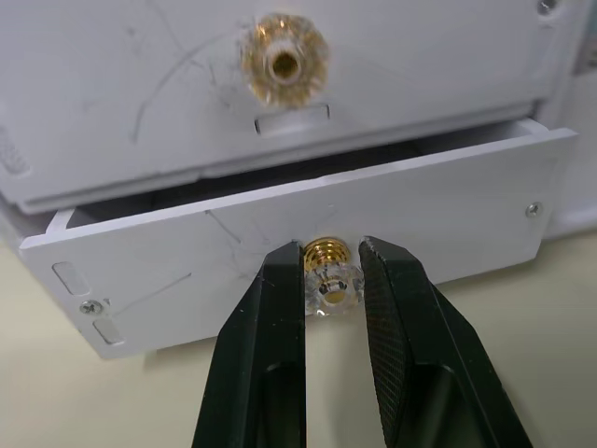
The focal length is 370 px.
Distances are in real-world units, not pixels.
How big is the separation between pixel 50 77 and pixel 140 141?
20 millimetres

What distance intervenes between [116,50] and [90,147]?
0.072 ft

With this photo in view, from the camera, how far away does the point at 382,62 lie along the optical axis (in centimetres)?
8.2

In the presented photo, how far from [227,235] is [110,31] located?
5.1 centimetres

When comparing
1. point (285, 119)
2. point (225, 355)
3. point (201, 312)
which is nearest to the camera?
point (225, 355)

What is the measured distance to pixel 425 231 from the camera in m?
0.104

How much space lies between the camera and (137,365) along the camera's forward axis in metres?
0.127

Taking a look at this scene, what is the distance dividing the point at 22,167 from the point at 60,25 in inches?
1.30

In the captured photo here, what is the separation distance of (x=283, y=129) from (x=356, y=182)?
2.3 cm

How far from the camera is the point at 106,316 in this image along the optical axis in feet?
0.337

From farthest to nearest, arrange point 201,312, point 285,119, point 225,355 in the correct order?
point 201,312 > point 285,119 > point 225,355

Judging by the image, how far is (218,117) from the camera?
0.082 m

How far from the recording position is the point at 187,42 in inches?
2.91

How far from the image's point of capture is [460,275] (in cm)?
11.8

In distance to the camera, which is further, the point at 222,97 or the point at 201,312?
the point at 201,312

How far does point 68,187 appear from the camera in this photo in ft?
0.280

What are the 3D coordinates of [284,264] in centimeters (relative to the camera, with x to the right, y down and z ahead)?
(-0.3, 1.0, 8.2)

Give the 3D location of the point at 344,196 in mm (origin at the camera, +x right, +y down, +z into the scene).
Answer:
(12, -6, 94)

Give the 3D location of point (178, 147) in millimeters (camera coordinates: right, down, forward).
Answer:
(-27, -17, 83)

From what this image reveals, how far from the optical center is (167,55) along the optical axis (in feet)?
0.244

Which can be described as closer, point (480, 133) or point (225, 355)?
point (225, 355)

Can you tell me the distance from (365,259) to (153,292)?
5.8cm

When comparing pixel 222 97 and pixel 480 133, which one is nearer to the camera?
pixel 222 97
